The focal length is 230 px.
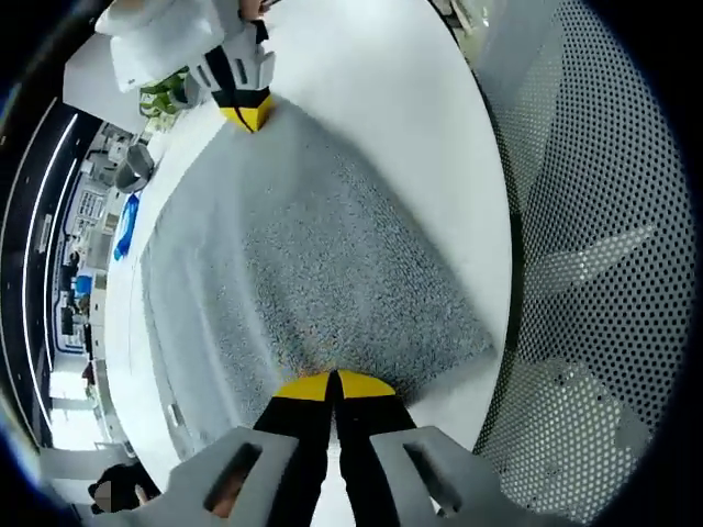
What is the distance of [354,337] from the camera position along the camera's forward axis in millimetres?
118

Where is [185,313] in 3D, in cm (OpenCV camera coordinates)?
(-15.6, 4.6, 18.8)

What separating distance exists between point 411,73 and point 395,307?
190 mm

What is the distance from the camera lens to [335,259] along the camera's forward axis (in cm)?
13.2

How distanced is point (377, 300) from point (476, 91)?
169mm

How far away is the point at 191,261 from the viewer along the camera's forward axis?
7.62 inches

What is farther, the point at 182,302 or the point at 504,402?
the point at 182,302

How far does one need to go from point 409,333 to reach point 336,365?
0.139 feet

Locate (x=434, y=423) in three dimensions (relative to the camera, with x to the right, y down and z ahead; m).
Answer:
(0.048, 0.082, 0.095)

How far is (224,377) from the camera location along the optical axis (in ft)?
0.49

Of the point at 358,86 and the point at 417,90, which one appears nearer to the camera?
the point at 417,90

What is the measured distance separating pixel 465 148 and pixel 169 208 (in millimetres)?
367

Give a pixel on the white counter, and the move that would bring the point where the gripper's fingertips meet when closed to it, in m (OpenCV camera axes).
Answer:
[385, 77], offset (0.039, -0.216, 0.025)

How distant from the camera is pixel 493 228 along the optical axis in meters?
0.10

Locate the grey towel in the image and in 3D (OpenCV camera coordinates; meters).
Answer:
[319,264], at (-0.014, -0.002, 0.135)

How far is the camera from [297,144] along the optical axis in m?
0.17

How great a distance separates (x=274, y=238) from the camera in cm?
15.3

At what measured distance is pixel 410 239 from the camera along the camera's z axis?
0.12 metres

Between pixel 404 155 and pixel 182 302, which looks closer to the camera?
pixel 404 155
